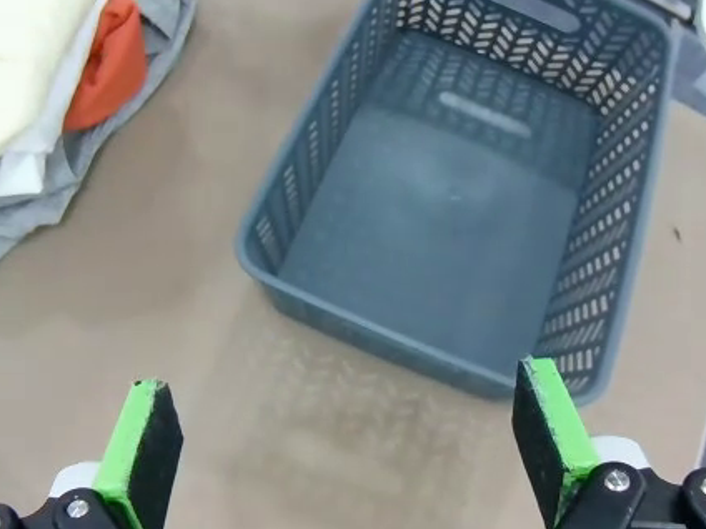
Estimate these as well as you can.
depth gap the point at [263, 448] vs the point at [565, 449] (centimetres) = 30.8
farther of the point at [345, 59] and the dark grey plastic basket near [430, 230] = dark grey plastic basket near [430, 230]
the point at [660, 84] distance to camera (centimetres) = 38.4
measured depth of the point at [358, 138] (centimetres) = 47.8
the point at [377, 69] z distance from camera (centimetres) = 49.3
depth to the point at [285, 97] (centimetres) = 48.9
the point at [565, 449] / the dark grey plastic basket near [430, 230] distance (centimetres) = 36.4
